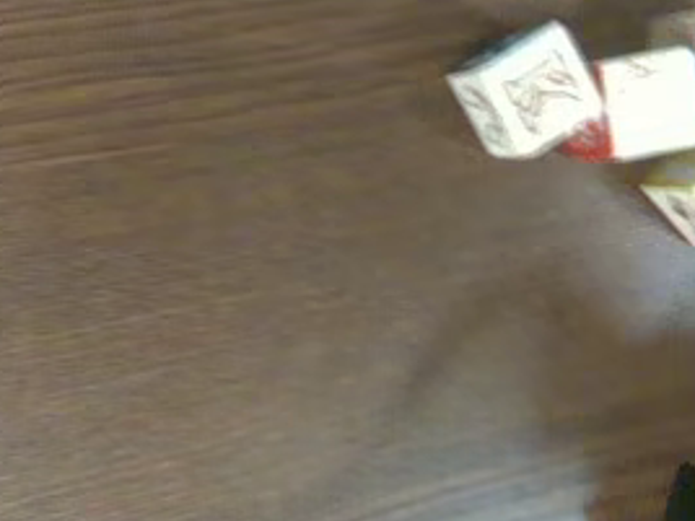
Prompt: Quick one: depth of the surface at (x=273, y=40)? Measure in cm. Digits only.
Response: 26.8

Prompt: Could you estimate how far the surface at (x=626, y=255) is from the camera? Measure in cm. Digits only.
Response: 30.5

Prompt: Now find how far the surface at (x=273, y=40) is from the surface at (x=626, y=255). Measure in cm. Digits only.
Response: 14.3

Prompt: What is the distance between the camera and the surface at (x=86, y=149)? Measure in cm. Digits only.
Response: 25.8

